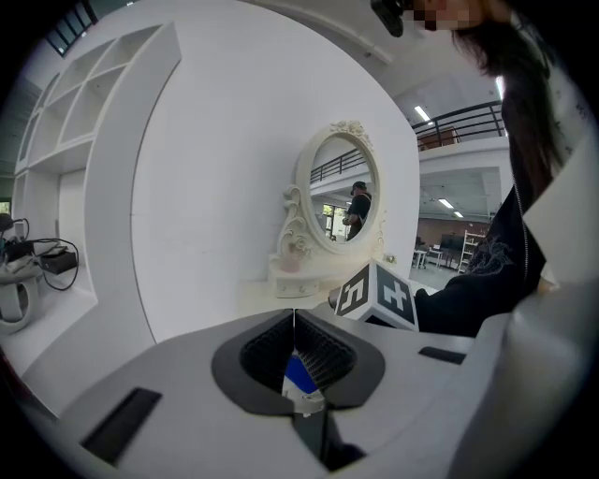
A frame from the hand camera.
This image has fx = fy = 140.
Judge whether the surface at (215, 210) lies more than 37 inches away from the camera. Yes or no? No.
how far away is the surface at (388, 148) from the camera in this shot 29.6 inches.
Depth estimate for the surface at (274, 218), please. 23.7 inches.
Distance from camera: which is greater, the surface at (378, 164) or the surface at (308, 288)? The surface at (378, 164).
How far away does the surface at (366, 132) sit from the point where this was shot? 25.2 inches.
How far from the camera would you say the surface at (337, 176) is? 26.5 inches.
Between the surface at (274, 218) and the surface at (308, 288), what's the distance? 12.7 inches.
